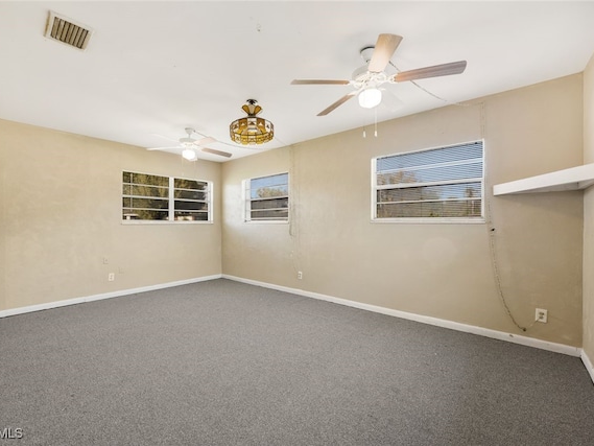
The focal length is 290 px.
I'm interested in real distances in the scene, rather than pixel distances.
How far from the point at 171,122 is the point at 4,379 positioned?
10.4 ft

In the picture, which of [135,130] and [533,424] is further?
[135,130]

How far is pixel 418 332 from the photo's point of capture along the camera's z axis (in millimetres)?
3370

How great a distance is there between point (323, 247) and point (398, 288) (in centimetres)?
133

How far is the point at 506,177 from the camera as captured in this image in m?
3.15

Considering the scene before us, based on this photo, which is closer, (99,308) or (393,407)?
(393,407)

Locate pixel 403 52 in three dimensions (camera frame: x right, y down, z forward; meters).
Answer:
(0.87, -1.40, 2.43)

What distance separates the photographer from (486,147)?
10.7 feet

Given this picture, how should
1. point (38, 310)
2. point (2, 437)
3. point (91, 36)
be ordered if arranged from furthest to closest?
point (38, 310) > point (91, 36) > point (2, 437)

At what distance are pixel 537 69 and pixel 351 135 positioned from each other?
7.06 feet

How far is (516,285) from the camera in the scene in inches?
123

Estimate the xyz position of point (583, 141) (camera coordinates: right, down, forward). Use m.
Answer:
(2.63, -0.75, 2.79)

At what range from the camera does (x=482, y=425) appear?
6.11 ft

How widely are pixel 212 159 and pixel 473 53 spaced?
194 inches

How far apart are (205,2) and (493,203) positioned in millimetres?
3282

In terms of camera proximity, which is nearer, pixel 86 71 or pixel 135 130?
pixel 86 71

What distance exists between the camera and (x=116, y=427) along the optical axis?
175 centimetres

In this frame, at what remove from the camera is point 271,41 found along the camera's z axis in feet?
7.29

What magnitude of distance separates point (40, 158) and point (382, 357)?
5169mm

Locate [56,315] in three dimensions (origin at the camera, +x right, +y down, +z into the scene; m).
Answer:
(-3.23, 1.25, 3.75)

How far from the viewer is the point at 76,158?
4361mm

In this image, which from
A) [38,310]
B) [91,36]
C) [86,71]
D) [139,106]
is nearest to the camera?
[91,36]

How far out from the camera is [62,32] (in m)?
2.04
